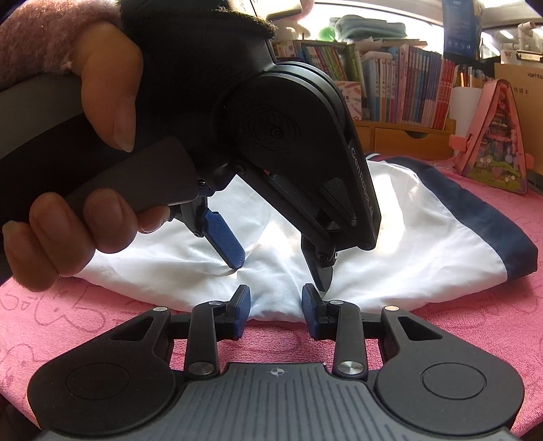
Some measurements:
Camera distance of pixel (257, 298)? around 6.3 in
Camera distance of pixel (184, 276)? around 6.8 in
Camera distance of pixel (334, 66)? around 20.7 in
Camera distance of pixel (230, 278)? around 7.0 in
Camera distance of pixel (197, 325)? around 3.1 in
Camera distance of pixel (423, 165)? around 11.3 in
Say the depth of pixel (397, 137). around 20.9 in
